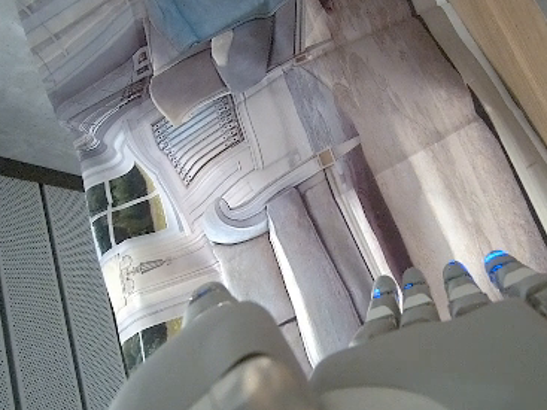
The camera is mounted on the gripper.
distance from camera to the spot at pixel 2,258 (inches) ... 52.5
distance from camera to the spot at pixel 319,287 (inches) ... 21.4
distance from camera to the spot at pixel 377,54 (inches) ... 21.3
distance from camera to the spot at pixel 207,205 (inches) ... 27.0
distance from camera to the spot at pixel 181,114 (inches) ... 27.7
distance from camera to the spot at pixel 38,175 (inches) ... 62.4
